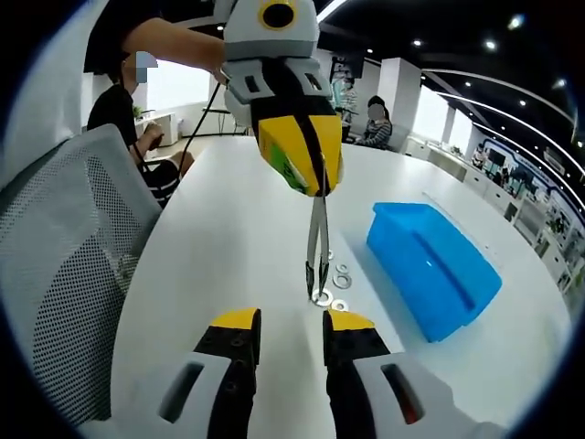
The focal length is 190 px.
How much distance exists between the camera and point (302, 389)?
0.313 ft

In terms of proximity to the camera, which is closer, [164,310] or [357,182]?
[164,310]

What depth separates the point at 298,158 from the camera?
0.305ft

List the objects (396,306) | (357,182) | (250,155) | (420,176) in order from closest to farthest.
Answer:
(396,306), (357,182), (250,155), (420,176)

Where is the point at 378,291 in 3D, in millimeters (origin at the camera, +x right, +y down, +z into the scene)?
(86, 68, 173)

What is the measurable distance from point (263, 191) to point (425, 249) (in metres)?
0.270

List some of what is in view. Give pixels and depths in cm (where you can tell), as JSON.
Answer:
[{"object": "tweezers", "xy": [313, 235]}, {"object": "washers", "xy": [343, 271], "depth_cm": 19.2}]

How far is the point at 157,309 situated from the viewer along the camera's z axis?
0.124 metres

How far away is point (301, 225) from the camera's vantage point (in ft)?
0.817

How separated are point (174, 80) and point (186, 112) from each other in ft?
3.059

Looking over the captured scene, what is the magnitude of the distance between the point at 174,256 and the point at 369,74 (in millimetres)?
5208

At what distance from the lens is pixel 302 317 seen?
0.475 feet

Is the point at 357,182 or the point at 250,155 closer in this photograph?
the point at 357,182

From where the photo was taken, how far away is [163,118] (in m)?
2.771

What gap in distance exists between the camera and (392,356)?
0.177 feet

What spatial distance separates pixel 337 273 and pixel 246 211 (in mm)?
147

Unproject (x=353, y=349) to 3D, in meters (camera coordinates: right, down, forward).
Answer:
(0.025, 0.052, 0.064)

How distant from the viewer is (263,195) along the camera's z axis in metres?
0.303
